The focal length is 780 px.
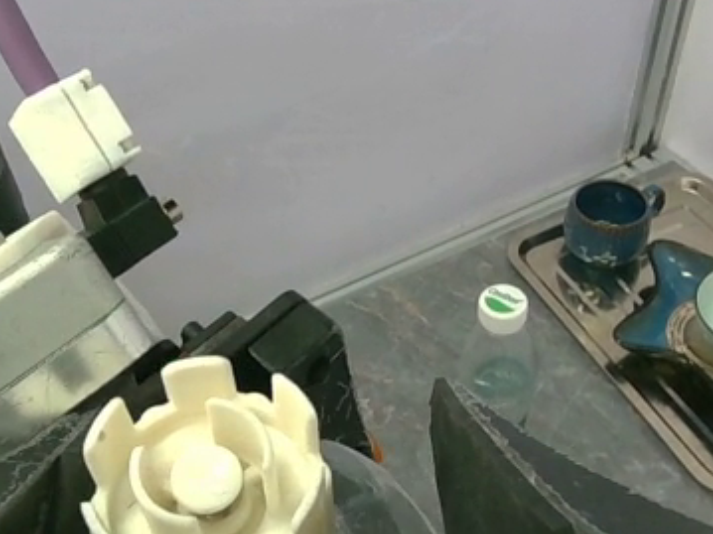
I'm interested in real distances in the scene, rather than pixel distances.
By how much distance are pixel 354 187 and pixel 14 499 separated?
76.5 cm

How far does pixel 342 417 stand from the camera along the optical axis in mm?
198

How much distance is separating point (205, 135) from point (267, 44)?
0.328ft

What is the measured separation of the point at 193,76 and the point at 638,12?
0.50m

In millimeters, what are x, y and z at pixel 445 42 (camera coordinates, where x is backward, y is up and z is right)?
(-775, 219, 86)

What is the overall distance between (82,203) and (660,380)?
27.16 inches

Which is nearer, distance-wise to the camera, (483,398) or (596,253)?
(483,398)

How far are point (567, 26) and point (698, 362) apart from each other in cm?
37.0

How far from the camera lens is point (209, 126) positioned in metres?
0.71

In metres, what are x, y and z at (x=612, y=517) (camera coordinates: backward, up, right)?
(-0.084, -0.027, 0.027)

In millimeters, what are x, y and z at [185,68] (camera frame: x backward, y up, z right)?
(-660, 170, -147)

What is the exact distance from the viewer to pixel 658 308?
0.76 metres

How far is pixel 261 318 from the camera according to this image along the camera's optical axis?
0.19 metres

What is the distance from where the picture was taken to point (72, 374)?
0.12 metres

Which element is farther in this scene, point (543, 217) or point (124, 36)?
point (543, 217)

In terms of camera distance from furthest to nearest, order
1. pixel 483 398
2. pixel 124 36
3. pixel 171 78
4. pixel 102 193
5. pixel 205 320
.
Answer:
pixel 205 320, pixel 171 78, pixel 124 36, pixel 483 398, pixel 102 193

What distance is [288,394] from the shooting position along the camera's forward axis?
10.1 centimetres

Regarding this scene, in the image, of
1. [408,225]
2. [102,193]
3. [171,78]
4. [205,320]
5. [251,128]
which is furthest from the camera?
[408,225]

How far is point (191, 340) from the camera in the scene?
0.19 meters

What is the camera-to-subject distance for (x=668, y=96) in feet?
3.12

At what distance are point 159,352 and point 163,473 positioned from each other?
0.283 feet

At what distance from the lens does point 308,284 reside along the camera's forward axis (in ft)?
2.97

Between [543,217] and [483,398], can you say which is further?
[543,217]
